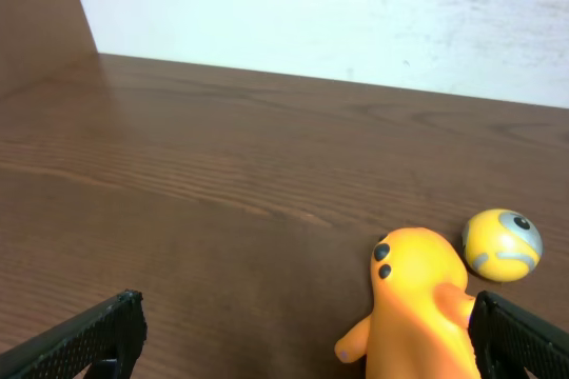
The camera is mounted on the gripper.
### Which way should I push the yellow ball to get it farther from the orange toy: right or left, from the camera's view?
Right.

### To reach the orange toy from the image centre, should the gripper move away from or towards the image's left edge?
Away from.

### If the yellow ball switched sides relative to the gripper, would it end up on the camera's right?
No.

